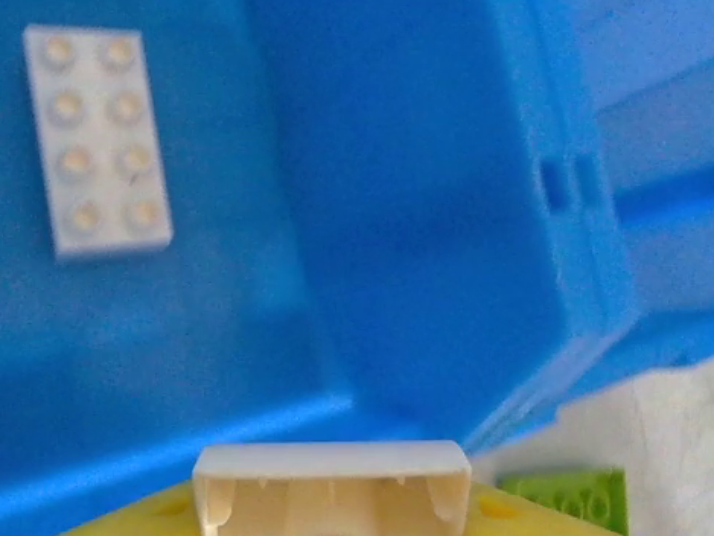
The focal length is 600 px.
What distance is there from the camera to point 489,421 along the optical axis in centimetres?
15.0

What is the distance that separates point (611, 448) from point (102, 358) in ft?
0.754

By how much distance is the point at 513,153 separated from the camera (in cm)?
12.9

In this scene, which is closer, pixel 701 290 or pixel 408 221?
pixel 408 221

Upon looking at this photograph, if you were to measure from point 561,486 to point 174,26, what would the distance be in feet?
0.765

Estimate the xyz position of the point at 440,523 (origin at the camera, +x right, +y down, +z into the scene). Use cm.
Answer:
(1.0, 3.1, 7.1)

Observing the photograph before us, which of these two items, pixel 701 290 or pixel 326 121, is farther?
pixel 701 290

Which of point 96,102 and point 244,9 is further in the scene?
point 244,9

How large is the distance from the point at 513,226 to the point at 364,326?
0.072 meters

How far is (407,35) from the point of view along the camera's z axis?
0.153 metres

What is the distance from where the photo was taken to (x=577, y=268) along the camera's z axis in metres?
0.124

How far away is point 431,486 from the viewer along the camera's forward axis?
0.070 meters

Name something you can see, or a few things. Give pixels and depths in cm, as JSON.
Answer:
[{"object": "blue tray", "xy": [459, 227], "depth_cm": 14.7}, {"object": "cream lego", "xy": [334, 532], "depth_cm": 6.9}]

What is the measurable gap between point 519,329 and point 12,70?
6.45 inches

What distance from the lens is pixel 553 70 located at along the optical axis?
5.04 inches

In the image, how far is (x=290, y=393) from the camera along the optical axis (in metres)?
0.202

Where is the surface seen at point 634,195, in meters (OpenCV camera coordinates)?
(0.122, -0.032, 0.271)

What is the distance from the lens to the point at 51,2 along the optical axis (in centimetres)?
18.5
